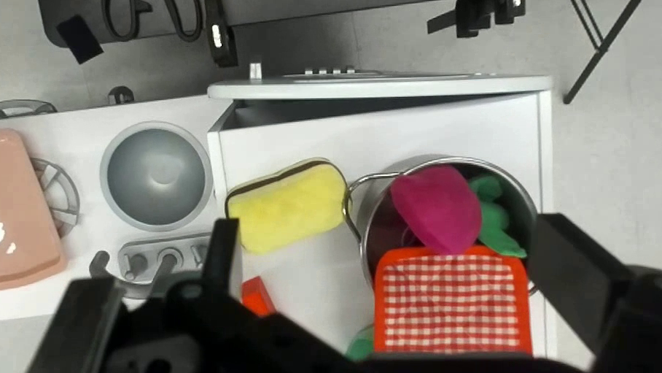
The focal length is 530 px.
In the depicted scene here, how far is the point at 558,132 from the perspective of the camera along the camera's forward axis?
49.38 inches

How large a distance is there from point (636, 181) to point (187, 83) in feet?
3.459

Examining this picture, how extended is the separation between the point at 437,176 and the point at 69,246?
634 mm

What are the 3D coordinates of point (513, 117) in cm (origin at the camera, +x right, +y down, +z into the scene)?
(13.5, -5.1, 40.7)

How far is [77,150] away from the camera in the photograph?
75.0cm

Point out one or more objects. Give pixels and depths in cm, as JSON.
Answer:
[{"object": "pot", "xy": [515, 190], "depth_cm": 36.3}, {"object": "orange block", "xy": [256, 296], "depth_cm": 39.6}, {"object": "plushy", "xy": [438, 209], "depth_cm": 33.6}, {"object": "yellow plush", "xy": [287, 204], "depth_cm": 35.7}, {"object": "red checked potholder", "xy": [453, 298], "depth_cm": 36.8}]

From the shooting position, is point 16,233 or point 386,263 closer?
point 386,263

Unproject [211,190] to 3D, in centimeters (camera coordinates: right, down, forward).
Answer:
(-18.1, 0.7, 79.5)

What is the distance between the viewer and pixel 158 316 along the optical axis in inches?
4.38

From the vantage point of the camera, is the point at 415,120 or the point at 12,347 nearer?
the point at 415,120

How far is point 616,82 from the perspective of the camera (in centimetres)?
124.0

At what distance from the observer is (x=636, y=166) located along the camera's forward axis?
128.8cm

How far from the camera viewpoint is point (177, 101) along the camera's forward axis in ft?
2.468

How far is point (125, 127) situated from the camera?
2.471 ft

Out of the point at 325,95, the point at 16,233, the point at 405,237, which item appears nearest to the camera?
the point at 325,95

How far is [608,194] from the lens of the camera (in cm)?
129.8

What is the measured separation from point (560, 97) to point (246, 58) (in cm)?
70.4

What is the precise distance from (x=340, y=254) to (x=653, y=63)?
112.9 centimetres
